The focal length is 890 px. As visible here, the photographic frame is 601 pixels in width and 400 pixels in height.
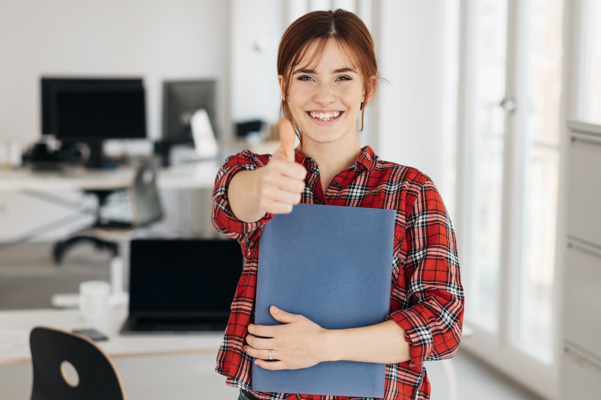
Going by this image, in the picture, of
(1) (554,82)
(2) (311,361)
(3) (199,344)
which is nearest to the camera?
(2) (311,361)

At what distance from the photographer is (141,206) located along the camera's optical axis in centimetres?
577

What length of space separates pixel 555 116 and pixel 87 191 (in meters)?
3.98

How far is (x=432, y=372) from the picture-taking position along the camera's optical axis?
14.5 feet

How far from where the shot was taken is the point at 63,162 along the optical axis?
600 centimetres

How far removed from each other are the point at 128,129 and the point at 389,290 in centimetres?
520

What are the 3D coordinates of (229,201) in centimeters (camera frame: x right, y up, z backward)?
(-10, 0, -128)

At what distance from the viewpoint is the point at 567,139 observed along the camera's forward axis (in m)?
3.71

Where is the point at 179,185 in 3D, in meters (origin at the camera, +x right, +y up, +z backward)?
(-0.78, 0.10, -5.77)

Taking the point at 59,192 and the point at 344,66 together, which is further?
the point at 59,192

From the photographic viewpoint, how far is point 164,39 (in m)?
7.81

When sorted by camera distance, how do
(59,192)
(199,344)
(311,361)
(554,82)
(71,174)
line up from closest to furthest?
1. (311,361)
2. (199,344)
3. (554,82)
4. (71,174)
5. (59,192)

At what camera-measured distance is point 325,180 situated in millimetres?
1367

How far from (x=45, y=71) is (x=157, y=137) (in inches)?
43.1

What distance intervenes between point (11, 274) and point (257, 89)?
107 inches

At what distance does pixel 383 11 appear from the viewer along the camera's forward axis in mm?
5210

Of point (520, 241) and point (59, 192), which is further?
point (59, 192)

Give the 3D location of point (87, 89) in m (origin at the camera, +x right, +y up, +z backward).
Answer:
(-1.46, 0.76, -6.18)

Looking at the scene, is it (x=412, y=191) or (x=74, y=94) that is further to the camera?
(x=74, y=94)

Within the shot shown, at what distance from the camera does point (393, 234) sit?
48.6 inches

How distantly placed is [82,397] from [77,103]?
4.23m

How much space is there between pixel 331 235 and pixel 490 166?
3.47m

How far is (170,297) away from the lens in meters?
2.76
